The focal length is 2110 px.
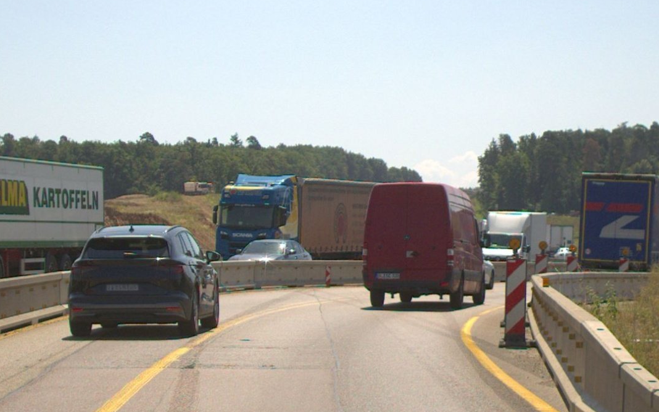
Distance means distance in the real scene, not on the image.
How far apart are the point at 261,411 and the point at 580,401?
128 inches

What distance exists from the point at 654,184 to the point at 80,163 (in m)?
22.6

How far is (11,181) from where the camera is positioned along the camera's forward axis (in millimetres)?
54076

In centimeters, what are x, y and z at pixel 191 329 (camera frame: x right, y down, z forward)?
(-193, 172, 2957)

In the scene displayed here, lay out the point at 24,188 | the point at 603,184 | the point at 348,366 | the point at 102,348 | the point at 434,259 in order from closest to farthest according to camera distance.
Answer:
the point at 348,366, the point at 102,348, the point at 434,259, the point at 24,188, the point at 603,184

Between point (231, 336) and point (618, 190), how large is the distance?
148 feet

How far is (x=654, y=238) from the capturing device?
239ft

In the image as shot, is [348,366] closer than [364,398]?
No

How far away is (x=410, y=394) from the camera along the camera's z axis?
19631 mm

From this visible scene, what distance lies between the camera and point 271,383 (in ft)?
67.6

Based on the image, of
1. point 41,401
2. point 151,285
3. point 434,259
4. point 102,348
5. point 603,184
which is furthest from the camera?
point 603,184

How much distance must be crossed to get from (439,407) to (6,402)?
3.77m

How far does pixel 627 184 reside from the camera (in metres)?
73.2

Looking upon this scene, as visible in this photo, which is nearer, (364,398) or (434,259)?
(364,398)

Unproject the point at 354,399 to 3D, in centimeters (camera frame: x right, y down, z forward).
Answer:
(22, 171, 1872)

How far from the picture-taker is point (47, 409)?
58.0 ft

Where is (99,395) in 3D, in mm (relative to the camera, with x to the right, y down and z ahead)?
(-2084, 1703, 19103)

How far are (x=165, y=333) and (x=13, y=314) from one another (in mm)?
2608

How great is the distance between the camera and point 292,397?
62.4 ft

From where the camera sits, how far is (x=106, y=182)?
203 feet

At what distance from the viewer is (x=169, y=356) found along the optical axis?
82.8ft

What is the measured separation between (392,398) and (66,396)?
116 inches
